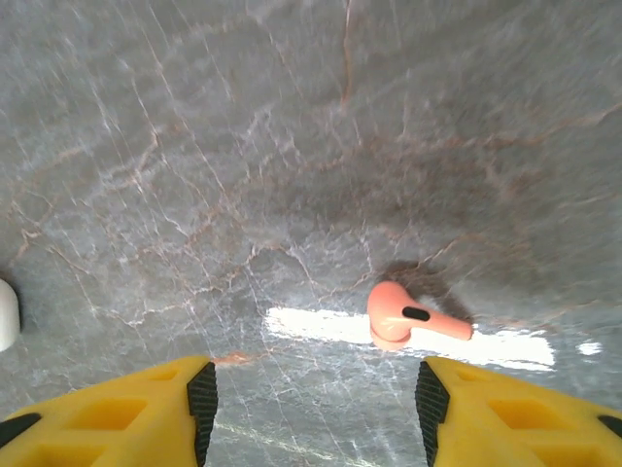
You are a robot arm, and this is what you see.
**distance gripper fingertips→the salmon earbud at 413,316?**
3.5 cm.

